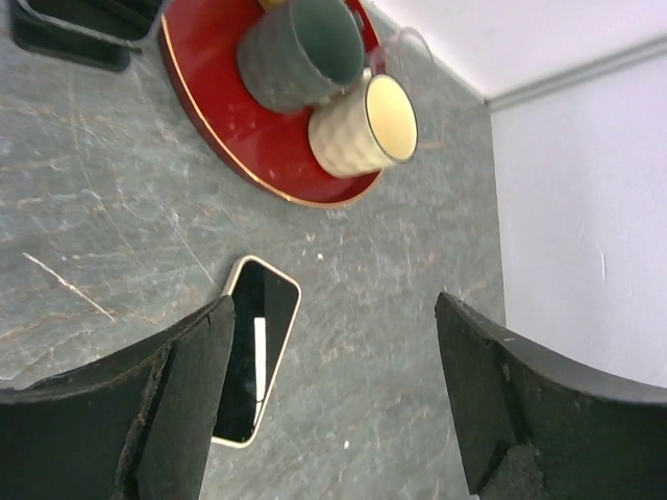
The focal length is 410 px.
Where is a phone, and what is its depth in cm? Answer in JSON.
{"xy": [265, 294], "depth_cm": 36.6}
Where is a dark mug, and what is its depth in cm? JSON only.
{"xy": [302, 54], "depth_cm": 32.2}
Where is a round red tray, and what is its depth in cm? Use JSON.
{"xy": [263, 145], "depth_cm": 39.0}
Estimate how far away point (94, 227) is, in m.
0.280
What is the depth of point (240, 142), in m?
0.370
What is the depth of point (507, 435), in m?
0.085
